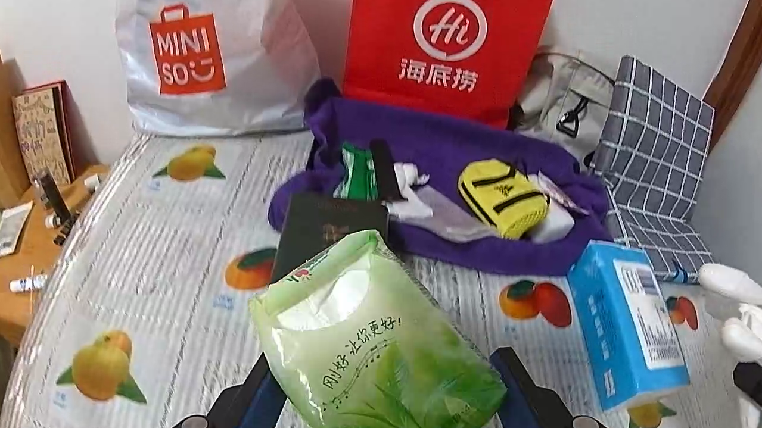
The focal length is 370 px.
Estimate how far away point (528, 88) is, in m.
0.455
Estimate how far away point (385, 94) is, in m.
0.431
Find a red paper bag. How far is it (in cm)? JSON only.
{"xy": [449, 13], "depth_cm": 34.1}
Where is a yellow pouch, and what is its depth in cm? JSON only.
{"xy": [502, 198], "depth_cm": 35.0}
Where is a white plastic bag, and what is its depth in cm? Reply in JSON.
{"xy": [217, 53], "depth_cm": 28.9}
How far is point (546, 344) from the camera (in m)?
0.310
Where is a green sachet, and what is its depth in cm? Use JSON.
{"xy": [360, 346], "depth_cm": 10.0}
